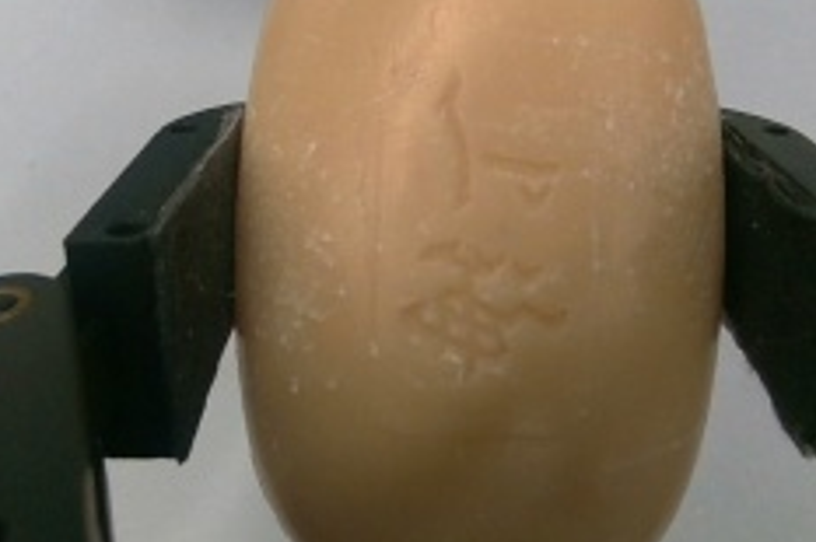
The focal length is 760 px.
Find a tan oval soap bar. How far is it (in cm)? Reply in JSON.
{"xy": [481, 173], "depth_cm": 8.2}
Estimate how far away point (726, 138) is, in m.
0.101
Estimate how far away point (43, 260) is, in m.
0.206
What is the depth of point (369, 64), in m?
0.086
